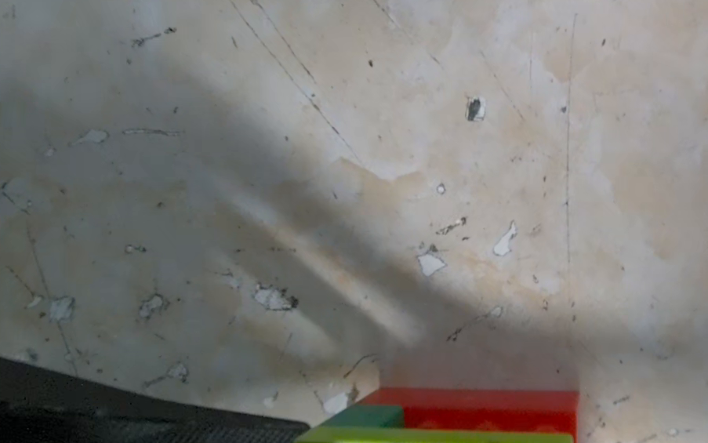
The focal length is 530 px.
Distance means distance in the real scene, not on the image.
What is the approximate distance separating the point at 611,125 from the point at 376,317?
3.54 inches

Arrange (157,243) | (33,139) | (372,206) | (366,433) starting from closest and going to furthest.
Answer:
(366,433) → (372,206) → (157,243) → (33,139)

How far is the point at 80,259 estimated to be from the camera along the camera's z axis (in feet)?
0.708

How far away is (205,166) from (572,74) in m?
0.121

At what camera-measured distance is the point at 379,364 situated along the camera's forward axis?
0.169 meters

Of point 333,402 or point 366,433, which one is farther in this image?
point 333,402

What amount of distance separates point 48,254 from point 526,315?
165mm

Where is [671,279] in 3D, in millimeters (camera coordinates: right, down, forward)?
(89, 14, 132)

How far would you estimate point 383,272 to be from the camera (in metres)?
0.170

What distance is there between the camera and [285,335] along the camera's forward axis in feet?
0.600

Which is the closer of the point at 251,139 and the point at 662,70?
the point at 662,70

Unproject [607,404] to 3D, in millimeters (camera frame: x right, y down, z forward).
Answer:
(73, 50, 138)

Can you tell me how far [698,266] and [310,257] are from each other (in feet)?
0.391

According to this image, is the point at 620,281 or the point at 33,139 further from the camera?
the point at 33,139

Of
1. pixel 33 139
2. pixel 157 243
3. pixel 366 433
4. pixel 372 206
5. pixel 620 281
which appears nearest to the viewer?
pixel 366 433

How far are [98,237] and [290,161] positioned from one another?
73 millimetres

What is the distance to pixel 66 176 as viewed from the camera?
21.9 centimetres

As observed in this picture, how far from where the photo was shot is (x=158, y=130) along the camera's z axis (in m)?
0.205

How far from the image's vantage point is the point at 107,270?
0.211 meters

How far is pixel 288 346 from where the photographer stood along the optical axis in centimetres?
18.2

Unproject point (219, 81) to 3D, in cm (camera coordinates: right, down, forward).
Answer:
(-3.9, -4.1, 19.7)

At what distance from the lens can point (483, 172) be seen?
0.158 m

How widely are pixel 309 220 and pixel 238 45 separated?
0.057 meters
